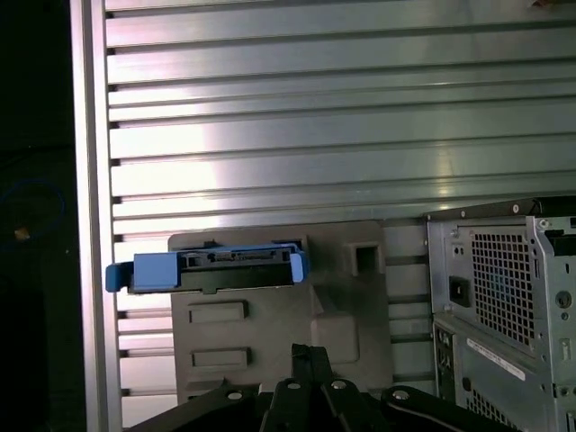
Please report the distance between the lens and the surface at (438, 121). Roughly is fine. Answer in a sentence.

I'd say 37cm.

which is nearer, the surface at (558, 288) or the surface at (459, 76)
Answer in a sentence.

Pretty sure it's the surface at (558, 288).

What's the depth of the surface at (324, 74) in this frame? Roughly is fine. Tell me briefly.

Estimated at 37cm.

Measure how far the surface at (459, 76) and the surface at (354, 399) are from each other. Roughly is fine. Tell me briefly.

Looks like 38cm.

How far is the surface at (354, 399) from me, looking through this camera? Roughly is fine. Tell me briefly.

Approximately 10cm.

